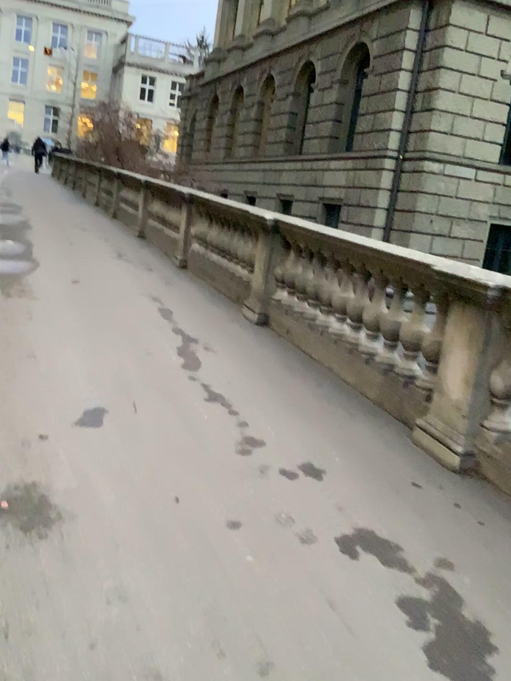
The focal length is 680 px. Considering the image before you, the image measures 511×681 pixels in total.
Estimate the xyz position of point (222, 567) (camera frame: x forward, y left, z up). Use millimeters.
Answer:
(2618, 123, -856)

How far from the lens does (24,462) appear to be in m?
3.22

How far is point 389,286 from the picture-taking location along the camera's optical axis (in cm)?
477

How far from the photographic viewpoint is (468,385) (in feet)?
12.2

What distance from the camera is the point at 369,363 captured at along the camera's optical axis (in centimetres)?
483

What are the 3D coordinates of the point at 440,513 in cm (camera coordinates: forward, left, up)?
(324, -87, -81)

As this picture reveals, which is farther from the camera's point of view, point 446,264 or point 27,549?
point 446,264

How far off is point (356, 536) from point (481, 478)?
1.02 meters

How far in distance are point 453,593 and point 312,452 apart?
1254mm

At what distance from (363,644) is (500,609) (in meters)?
0.62

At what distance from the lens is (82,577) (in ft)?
8.00

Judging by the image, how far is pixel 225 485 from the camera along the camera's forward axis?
3.28 meters

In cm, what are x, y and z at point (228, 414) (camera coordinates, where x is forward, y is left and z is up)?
(416, 16, -45)

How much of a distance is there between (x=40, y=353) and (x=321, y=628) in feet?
10.0

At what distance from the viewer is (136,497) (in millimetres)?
3047

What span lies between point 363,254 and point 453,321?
1.24 meters

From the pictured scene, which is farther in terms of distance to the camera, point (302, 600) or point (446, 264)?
point (446, 264)

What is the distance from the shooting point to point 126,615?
2.28 m

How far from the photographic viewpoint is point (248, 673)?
6.90 feet

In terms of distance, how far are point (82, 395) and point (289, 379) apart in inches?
61.4
